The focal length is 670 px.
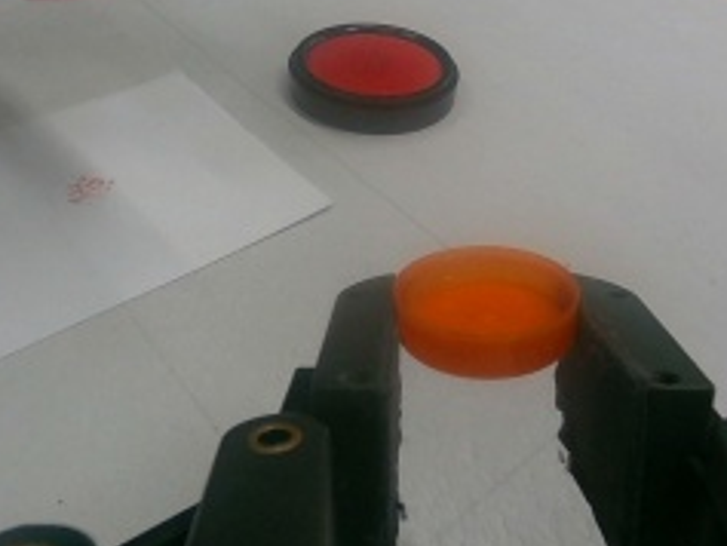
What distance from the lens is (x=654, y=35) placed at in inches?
13.29

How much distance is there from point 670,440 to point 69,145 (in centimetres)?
23.2

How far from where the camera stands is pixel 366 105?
0.826 ft

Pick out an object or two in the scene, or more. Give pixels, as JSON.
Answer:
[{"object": "round orange cap", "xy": [486, 305]}]

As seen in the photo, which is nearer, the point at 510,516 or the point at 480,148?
the point at 510,516

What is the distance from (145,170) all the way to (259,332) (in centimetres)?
8.5

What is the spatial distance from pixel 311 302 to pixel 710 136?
0.189 metres

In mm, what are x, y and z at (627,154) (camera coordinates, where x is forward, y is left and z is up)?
(257, -105, 47)

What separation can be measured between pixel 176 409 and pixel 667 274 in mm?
154

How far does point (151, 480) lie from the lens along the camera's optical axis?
0.155 meters

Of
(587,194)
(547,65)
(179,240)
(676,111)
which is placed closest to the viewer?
(179,240)

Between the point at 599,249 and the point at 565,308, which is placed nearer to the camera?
the point at 565,308

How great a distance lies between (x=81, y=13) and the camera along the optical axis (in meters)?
0.317

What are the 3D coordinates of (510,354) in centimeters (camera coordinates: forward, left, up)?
(7.8, -1.8, -1.0)

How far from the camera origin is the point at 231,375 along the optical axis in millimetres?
176

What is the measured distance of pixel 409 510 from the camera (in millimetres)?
150

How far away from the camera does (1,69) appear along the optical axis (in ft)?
0.917

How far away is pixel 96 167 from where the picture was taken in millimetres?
237
